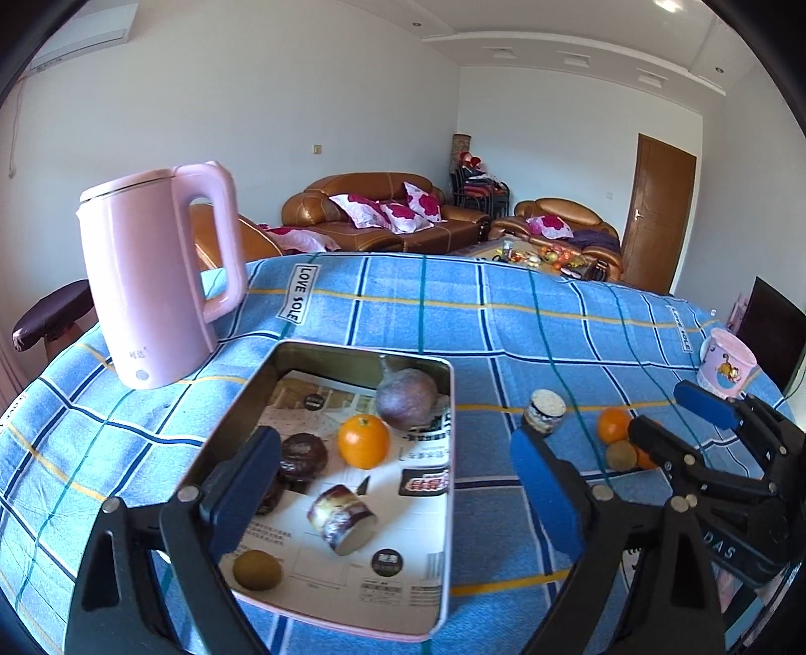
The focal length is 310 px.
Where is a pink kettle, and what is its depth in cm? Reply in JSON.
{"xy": [151, 282], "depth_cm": 22.2}
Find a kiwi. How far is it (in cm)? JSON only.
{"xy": [257, 570], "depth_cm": 11.9}
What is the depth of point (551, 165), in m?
3.17
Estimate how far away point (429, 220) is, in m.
2.77
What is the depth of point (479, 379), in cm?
29.7
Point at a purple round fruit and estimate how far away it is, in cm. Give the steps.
Pixel: (406, 398)
Edges: (403, 430), (414, 367)
Span in pixels = sqrt((414 - 403)^2 + (430 - 367)^2) = 64 px
Real span: about 4.8 cm
Distance from the camera = focal length * real span / span in pixels = 310 * 4.8 / 64 = 23.2 cm
